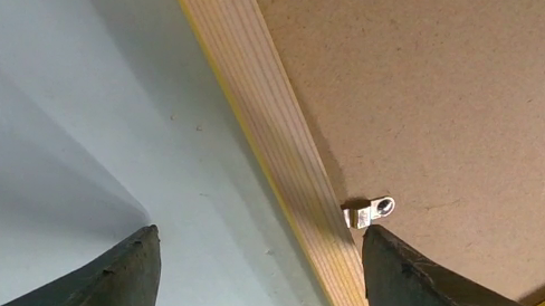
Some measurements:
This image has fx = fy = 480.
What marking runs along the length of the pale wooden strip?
Fine, straight grain lines
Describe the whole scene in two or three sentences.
A pale wooden strip runs diagonally along the edge of a brown board, with a small shiny metal piece fixed near it. To the left is a plain light grey-blue surface with shadows across it. Two dark gripper fingers reach in from the bottom edge.
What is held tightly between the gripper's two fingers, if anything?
Nothing; the fingers are apart
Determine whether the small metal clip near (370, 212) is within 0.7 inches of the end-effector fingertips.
no
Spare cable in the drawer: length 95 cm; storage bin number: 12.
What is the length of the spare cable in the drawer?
95 cm
